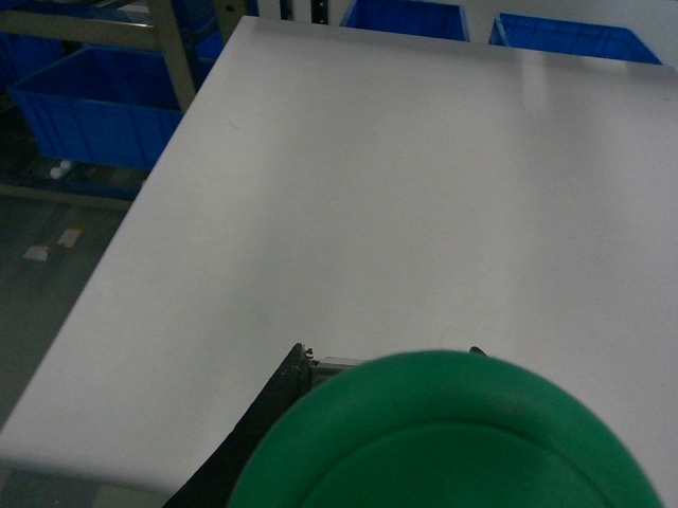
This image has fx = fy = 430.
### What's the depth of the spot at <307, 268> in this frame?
30.9 cm

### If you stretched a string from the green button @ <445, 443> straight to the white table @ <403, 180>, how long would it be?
31.9 cm

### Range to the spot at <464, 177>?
37.3 cm

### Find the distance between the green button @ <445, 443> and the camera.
6.5 cm

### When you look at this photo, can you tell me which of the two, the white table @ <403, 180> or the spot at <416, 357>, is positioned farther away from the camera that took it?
the white table @ <403, 180>

